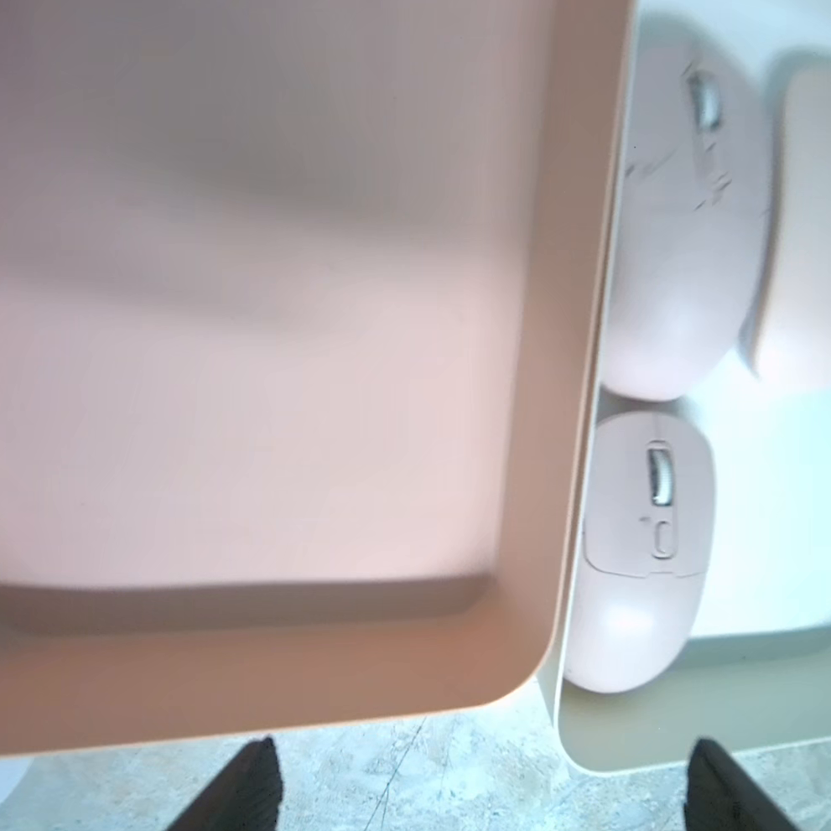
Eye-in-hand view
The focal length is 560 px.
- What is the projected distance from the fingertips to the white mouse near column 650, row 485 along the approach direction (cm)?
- Approximately 11.5 centimetres.
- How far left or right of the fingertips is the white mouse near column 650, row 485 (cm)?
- I'd say 6.3 centimetres to the right.
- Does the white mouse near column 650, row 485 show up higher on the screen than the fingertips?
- Yes.
